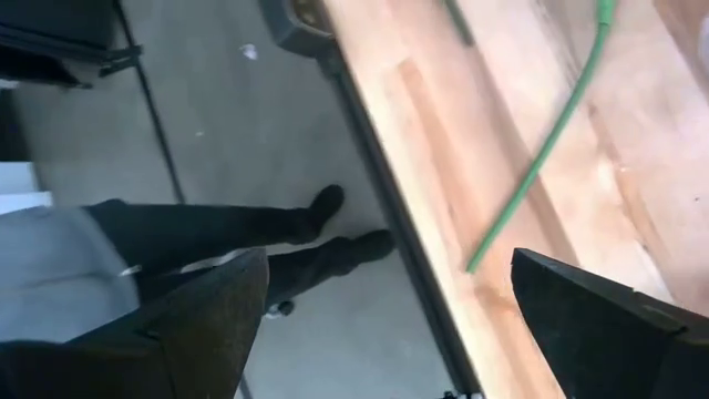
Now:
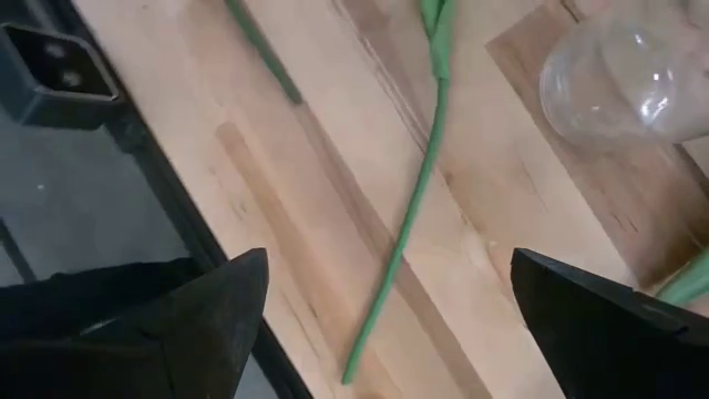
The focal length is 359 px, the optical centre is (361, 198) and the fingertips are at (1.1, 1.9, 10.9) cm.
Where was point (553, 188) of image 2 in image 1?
[694, 126]
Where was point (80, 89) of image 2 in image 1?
[314, 25]
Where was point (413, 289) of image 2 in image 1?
[542, 203]
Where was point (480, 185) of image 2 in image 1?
[621, 119]
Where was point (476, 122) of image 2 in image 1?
[629, 64]
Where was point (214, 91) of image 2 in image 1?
[402, 33]
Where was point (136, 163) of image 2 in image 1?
[332, 87]
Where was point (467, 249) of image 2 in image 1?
[597, 173]
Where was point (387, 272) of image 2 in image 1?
[520, 187]
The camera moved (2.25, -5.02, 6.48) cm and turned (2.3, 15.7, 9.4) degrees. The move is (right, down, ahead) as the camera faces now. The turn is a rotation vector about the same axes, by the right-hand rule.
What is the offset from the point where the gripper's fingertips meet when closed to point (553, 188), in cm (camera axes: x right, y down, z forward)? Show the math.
In image 1: (694, 126)
Lens distortion: small
Without the rotation = (694, 126) rotated by (-2.3, -15.7, -9.4) degrees = (532, 115)
Parallax in y = 115 − 188 = -73 px
Pixels from centre = 115 − 198 = -83 px
Depth = (focal length × move down − pixels from centre × move ahead) ÷ parallax = (359 × (-5.02) − (-83) × 6.48) ÷ (-73) = (-1802.18 − (-537.84)) ÷ (-73) = -1264.34 ÷ (-73) = 17.3 cm
Right of the camera = (x − centre x) × depth ÷ focal length = (553 − 361) × 17.3 ÷ 359 = 9.3 cm
Down from the camera = (y − centre y) × depth ÷ focal length = (188 − 198) × 17.3 ÷ 359 = -0.5 cm
Offset = (right, down, depth) − fingertips = (9.3, -0.5, 17.3) − (1.1, 1.9, 10.9) = (8.2, -2.4, 6.4) cm
Between the fingers? no
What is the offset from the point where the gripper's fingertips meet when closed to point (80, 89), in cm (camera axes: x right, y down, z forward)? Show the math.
In image 1: (314, 25)
Lens distortion: small
Without the rotation = (314, 25) rotated by (-2.3, -15.7, -9.4) degrees = (180, 47)
Parallax in x = 180 − 80 = 100 px
Pixels from centre = 180 − 361 = -181 px
Depth = (focal length × move right − pixels from centre × move ahead) ÷ parallax = (359 × 2.25 − (-181) × 6.48) ÷ 100 = (807.75 − (-1172.88)) ÷ 100 = 1980.63 ÷ 100 = 19.8 cm
Right of the camera ≈ -15.8 cm
Down from the camera ≈ -6.1 cm
Offset = (right, down, depth) − fingertips = (-15.8, -6.1, 19.8) − (1.1, 1.9, 10.9) = (-16.9, -8.0, 8.9) cm
Between the fingers? no
